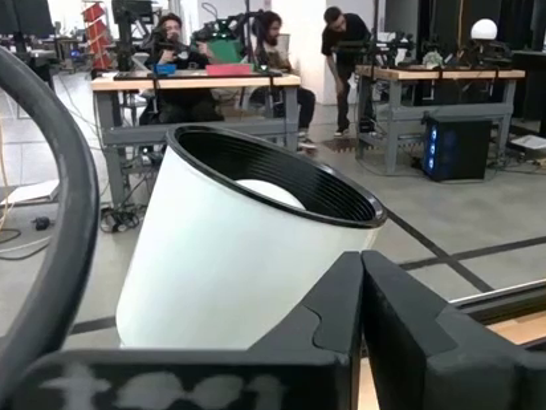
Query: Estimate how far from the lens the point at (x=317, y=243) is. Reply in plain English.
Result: Looks like 0.16 m.
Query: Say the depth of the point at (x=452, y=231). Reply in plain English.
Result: Approximately 2.52 m.
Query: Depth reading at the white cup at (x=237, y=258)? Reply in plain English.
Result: The camera is 0.15 m from the white cup at (x=237, y=258).
